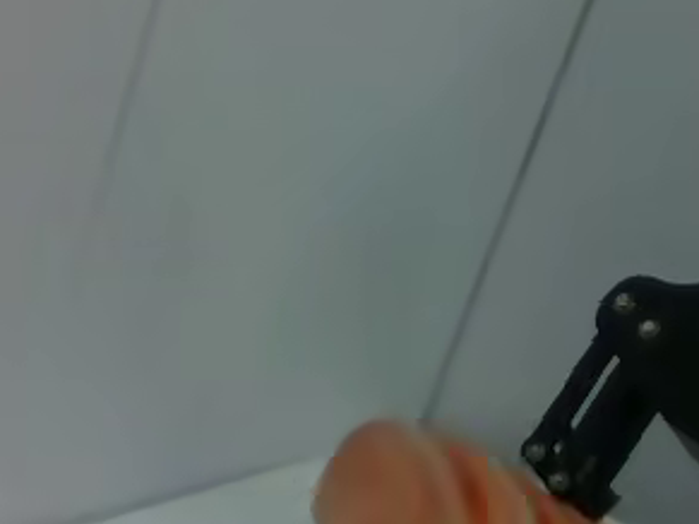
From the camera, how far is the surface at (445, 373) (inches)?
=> 36.5 inches
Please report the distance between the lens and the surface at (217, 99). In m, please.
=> 0.588 meters
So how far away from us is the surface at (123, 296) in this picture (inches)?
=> 23.0 inches
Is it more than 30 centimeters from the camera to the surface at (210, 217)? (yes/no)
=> yes
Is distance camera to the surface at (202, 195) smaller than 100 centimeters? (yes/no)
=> yes
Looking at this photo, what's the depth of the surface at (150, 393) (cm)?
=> 63.1 centimeters
